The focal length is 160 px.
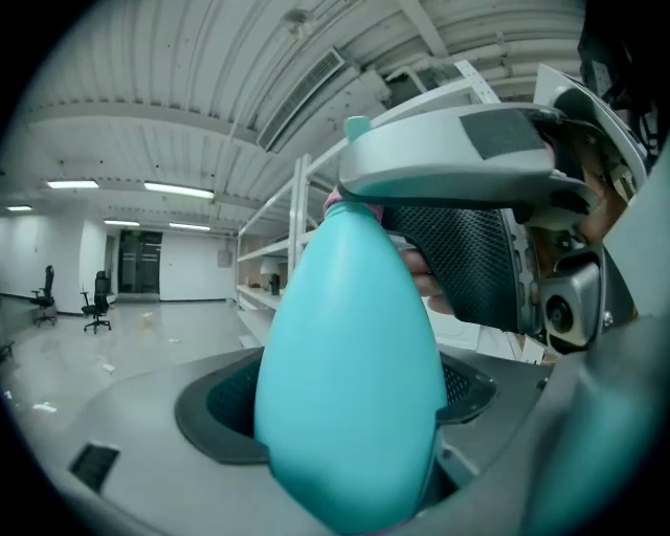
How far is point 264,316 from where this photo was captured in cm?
205.7

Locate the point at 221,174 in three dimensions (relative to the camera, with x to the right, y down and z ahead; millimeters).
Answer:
(-2062, -1622, 2135)

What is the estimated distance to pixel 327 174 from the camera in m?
0.92

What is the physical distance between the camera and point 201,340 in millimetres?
2156

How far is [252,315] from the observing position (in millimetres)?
2116

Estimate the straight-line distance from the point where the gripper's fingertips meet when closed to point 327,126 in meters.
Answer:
1.72

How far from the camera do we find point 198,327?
2631 millimetres

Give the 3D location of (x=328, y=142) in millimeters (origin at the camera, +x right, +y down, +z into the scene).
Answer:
(-125, -1286, 1384)

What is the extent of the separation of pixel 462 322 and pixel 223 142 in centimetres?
280.7

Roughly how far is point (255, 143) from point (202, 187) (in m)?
2.02

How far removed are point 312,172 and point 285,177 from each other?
211.6 cm

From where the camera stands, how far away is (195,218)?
3.56 meters

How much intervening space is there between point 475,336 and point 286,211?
1700mm

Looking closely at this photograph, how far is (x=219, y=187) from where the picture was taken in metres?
2.54

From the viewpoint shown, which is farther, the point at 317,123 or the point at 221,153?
the point at 221,153

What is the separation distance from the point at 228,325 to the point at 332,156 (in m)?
3.85

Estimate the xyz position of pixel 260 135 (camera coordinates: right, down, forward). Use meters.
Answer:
(-0.862, -1.424, 1.305)

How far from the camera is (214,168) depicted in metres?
1.92

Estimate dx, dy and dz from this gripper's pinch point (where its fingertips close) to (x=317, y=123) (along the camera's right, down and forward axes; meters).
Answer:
(-0.213, -1.367, 1.026)

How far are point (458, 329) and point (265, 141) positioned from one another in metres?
2.15

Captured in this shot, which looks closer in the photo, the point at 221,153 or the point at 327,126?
the point at 327,126

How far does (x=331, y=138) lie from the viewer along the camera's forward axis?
4.338 feet

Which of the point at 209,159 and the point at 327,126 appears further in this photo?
the point at 209,159
